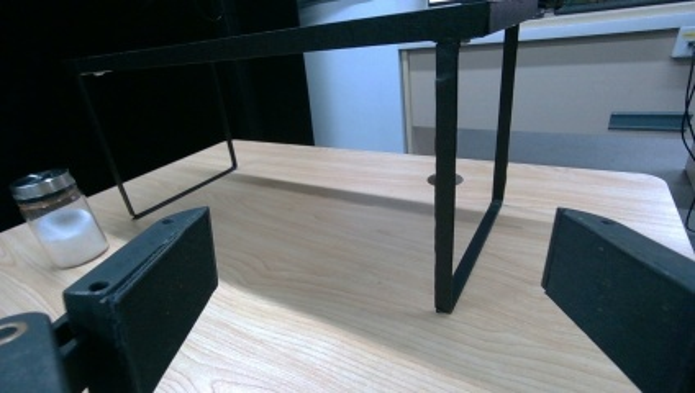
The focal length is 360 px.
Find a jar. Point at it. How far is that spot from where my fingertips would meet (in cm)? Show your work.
Where the fingertips would meet: pixel (374, 223), depth ≈ 11.2 cm
Jar: pixel (61, 218), depth ≈ 37.7 cm
Forward = object depth − fingertip depth = 37.7 − 11.2 = 26.5 cm
Right of the fingertips ≈ -31.3 cm
Down from the fingertips ≈ 1.4 cm
Total distance = √(forward² + right² + down²) = √(26.5² + (-31.3)² + 1.4²) = 41.0 cm
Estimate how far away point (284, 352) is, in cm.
26.4
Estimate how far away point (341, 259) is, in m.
0.368
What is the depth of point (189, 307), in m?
0.083
